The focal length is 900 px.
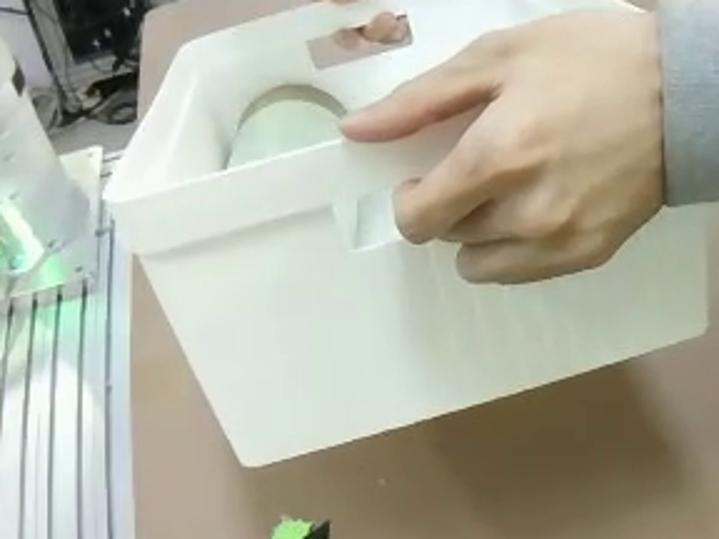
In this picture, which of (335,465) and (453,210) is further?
(335,465)

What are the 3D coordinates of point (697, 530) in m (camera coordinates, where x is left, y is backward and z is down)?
(-0.202, -0.503, 0.161)

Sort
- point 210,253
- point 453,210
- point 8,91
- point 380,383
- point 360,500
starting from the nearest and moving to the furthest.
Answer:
point 453,210 → point 210,253 → point 380,383 → point 360,500 → point 8,91

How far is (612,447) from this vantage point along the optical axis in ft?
1.826

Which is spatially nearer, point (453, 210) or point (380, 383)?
point (453, 210)

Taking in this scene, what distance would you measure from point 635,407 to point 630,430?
1.9 cm

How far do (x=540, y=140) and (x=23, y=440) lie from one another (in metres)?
0.684

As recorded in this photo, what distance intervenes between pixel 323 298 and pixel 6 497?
0.531m

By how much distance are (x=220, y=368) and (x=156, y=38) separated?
70.5cm

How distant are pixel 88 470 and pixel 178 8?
58.2 centimetres

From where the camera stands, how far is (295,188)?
379 mm

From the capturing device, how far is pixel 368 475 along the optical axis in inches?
22.75

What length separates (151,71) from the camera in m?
0.980

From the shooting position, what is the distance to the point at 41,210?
0.966 metres

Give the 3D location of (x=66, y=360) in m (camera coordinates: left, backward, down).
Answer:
(0.307, -0.899, 0.093)

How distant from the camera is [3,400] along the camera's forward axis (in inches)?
34.38

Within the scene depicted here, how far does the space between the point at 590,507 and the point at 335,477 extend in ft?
0.548

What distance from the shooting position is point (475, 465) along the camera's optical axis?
56.9 cm

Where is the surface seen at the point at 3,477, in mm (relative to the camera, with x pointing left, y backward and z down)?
(347, -805, 196)

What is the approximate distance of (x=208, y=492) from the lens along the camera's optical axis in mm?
591

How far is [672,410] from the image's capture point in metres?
0.567

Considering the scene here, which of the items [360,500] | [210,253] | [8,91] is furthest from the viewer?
[8,91]

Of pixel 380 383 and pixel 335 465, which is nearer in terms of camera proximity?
pixel 380 383
